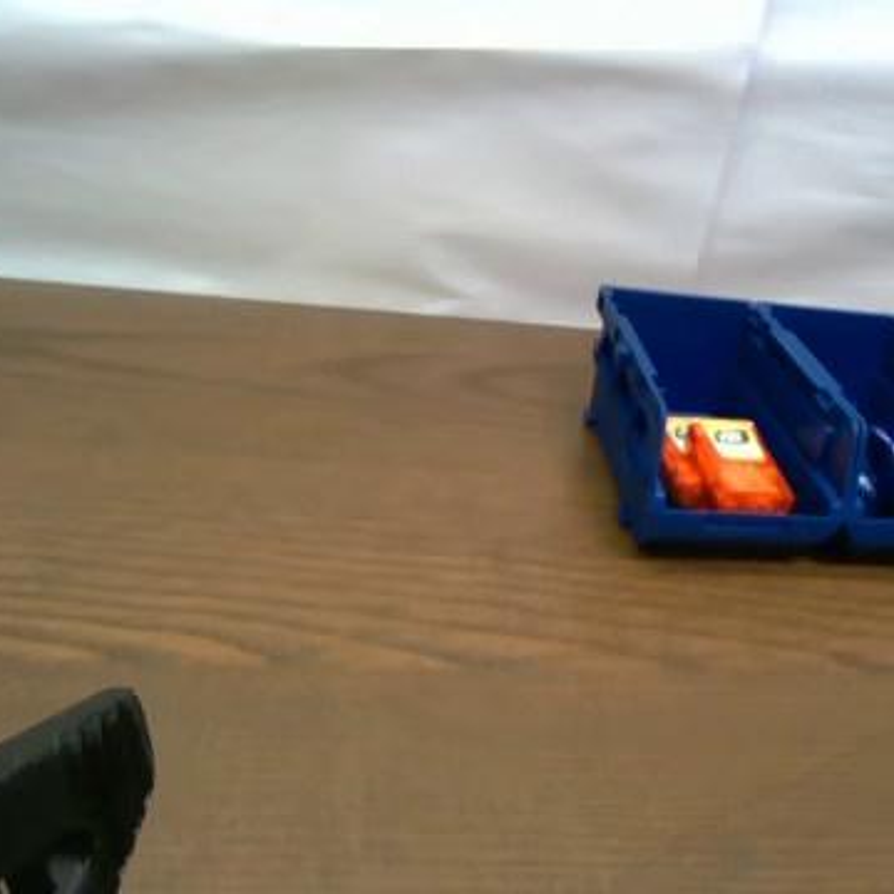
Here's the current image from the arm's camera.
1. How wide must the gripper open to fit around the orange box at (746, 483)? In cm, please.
I'd put it at 4.0 centimetres.
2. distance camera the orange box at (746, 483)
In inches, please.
15.2 inches, roughly.
